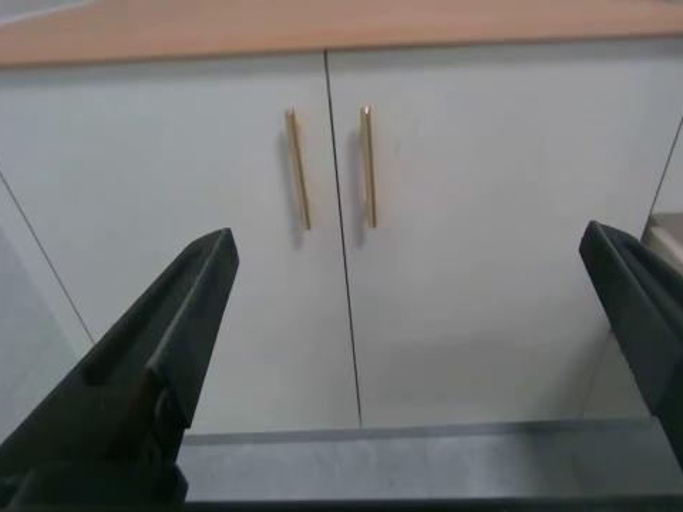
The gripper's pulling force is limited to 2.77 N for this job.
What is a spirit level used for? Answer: It is used to check whether a surface is level or upright.
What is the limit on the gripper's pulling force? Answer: The pulling force is limited to 2.77 N.
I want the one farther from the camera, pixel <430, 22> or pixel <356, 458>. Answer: Pixel <356, 458> is more distant.
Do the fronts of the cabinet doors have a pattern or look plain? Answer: They look plain and smooth, with no obvious pattern.
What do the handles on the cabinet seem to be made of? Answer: Gold-coloured metal, possibly brass
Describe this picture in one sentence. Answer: A black two-fingered gripper is in front of a closed white cabinet with two doors, slim gold-coloured handles and an orange-brown top.
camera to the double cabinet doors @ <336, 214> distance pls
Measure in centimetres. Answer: That's 52.4 centimetres.
